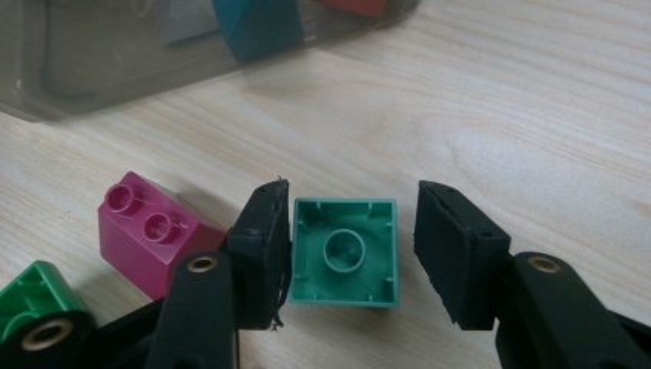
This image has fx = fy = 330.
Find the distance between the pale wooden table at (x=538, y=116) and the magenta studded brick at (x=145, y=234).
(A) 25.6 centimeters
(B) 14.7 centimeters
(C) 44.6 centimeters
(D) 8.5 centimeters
B

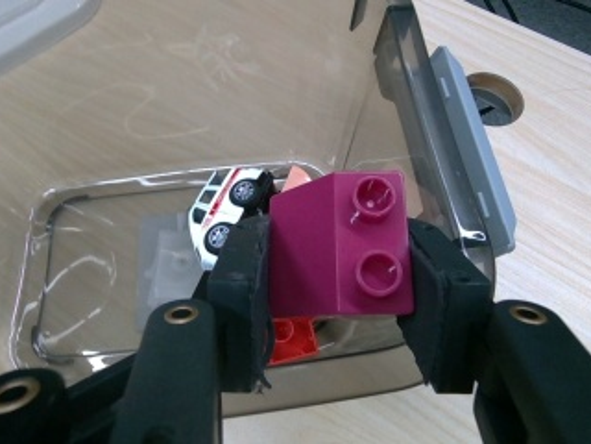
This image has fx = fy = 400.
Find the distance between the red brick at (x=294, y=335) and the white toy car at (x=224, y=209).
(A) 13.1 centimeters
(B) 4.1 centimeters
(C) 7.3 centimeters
C

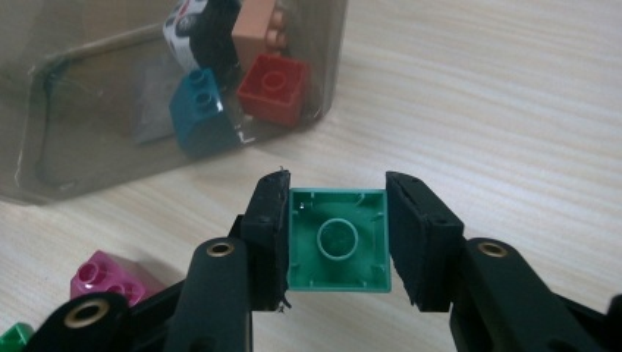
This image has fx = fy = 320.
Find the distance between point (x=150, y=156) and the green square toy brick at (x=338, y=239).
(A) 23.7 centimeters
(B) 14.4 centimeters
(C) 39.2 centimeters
B

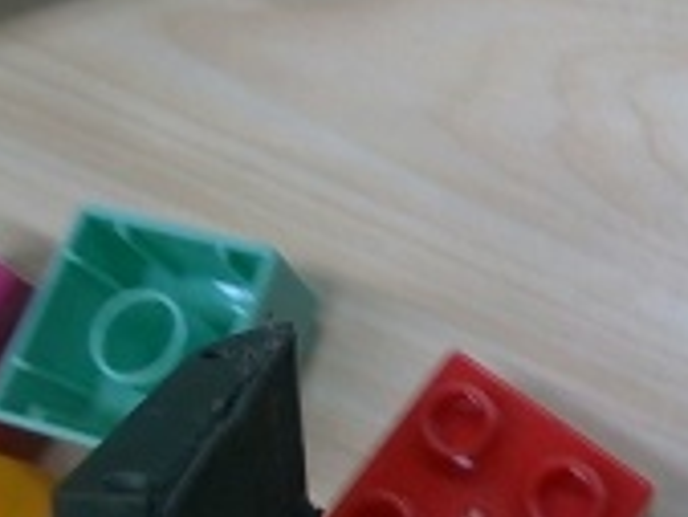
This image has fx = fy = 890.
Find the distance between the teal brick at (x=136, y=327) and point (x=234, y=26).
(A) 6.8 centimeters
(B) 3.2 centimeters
A

